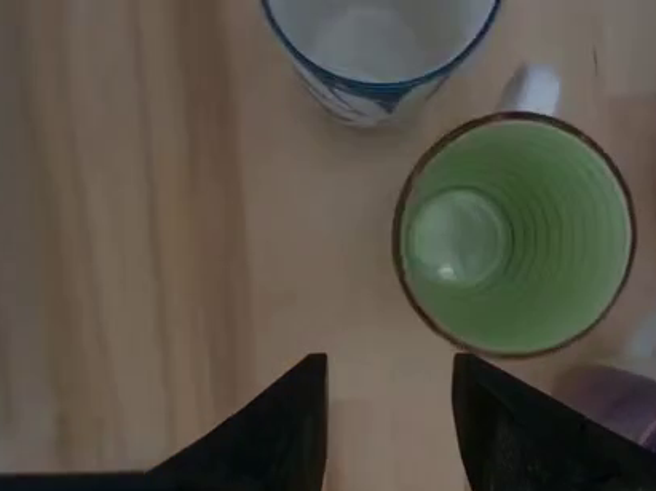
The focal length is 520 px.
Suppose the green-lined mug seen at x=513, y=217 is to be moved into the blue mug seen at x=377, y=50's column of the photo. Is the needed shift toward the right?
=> No.
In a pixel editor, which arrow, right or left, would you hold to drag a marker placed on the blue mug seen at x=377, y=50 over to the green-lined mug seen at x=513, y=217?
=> Right.
